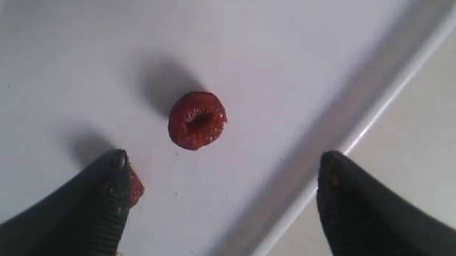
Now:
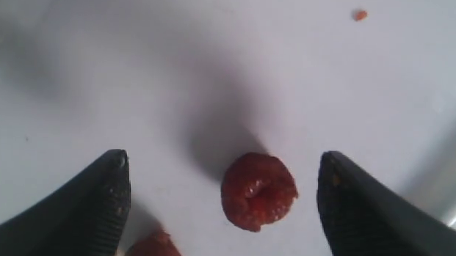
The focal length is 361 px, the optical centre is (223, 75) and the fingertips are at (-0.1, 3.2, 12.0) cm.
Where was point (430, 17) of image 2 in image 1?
out of view
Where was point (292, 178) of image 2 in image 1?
[223, 108]
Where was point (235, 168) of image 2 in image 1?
[179, 103]
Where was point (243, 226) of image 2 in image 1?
[183, 145]
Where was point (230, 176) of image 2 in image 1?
[175, 109]
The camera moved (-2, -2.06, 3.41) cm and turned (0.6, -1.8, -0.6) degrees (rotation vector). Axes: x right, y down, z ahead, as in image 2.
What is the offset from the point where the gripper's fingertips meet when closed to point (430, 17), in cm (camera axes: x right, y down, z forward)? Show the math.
Match in image 1: out of view, so can't triangulate
Depth by eye ≈ 13.8 cm
Right of the camera = (x − centre x) × depth / focal length = (430 − 223) × 13.8 / 361 = 7.9 cm
Down from the camera = (y − centre y) × depth / focal length = (17 − 75) × 13.8 / 361 = -2.2 cm
From the fingertips = (right, down, depth) − fingertips = (7.9, -2.2, 13.8) − (-0.1, 3.2, 12.0) = (8.0, -5.4, 1.8) cm
Between the fingers? no
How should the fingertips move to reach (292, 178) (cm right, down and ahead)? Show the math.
Match in image 1: (223, 108)
Lens distortion: small
Corrected for the turn = (223, 108) rotated by (-0.6, 1.8, 0.6) degrees = (234, 112)
Disparity in y = 112 − 178 = -66 px
Pixels from centre = 112 − 75 = 37 px
Depth = (focal length × move down − pixels from centre × move ahead) / disparity = (361 × (-2.06) − 37 × 3.41) / (-66) = (-743.66 − 126.17) / (-66) = -869.83 / (-66) = 13.2 cm
Right of the camera = (x − centre x) × depth / focal length = (292 − 223) × 13.2 / 361 = 2.5 cm
Down from the camera = (y − centre y) × depth / focal length = (178 − 75) × 13.2 / 361 = 3.8 cm
From the fingertips = (right, down, depth) − fingertips = (2.5, 3.8, 13.2) − (-0.1, 3.2, 12.0) = (2.6, 0.6, 1.2) cm
Between the fingers? maybe
